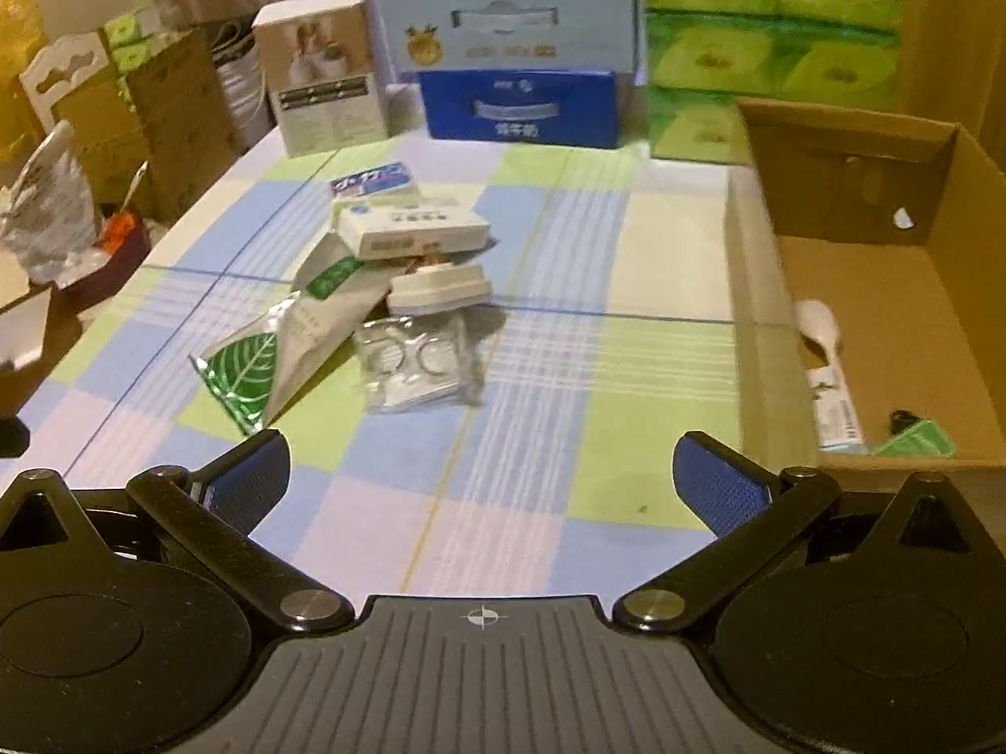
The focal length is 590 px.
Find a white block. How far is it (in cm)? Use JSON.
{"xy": [441, 288], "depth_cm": 40.5}
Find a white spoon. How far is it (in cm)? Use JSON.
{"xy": [819, 326], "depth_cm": 36.1}
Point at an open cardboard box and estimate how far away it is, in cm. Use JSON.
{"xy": [900, 286], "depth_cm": 40.4}
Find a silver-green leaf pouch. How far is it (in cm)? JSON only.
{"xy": [272, 349], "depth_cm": 39.6}
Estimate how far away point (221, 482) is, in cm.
9.5
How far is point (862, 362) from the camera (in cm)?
35.7
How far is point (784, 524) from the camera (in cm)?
6.9
